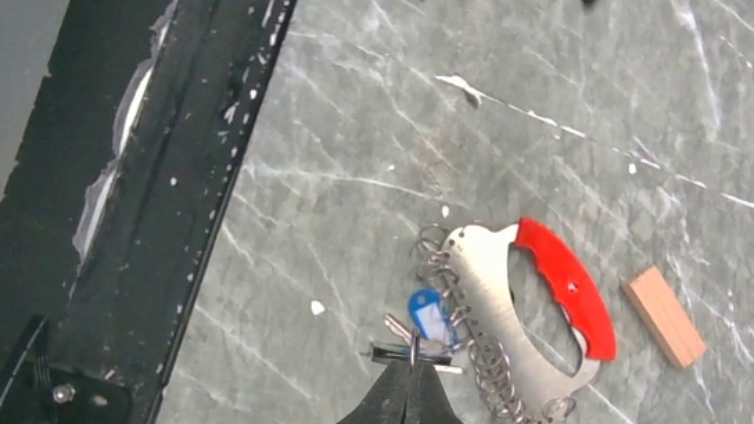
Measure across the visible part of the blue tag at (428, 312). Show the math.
Actual size ≈ 3.9 cm
Edges: (418, 289), (441, 343)
Size in pixels = √((441 - 418)² + (343 - 289)²) = 59 px
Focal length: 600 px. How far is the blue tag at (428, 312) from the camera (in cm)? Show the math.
Depth = focal length · actual size / size in pixels = 600 · 3.9 / 59 = 39.7 cm
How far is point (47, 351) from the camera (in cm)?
35.4
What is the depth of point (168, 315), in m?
0.371
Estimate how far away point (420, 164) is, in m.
0.403
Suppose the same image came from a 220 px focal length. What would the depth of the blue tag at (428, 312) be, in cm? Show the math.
Depth = focal length · actual size / size in pixels = 220 · 3.9 / 59 = 14.5 cm
